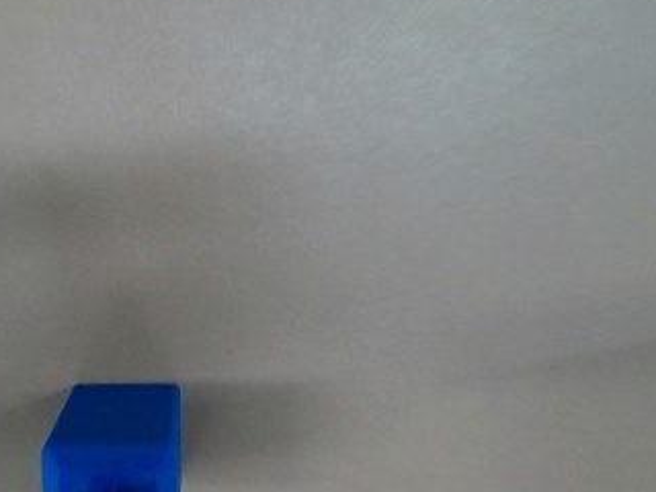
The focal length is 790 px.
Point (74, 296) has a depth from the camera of 31.1 centimetres.
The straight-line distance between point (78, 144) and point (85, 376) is 9.5 centimetres.
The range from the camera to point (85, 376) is 31.7 centimetres.
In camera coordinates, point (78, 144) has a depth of 30.3 centimetres.
